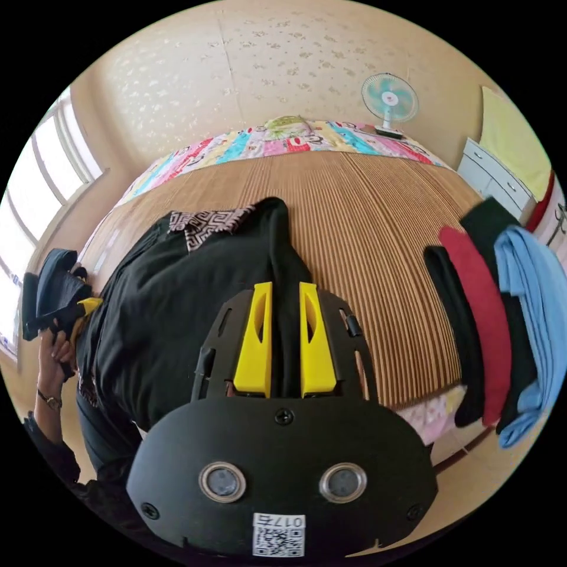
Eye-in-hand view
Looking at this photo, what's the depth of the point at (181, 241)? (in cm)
40 centimeters
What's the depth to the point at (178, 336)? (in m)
0.28 meters
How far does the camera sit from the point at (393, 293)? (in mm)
296 millimeters
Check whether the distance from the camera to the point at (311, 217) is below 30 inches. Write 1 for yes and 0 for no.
1
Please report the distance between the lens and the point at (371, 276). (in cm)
32 centimeters
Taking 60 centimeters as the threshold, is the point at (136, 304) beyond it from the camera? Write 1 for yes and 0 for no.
0
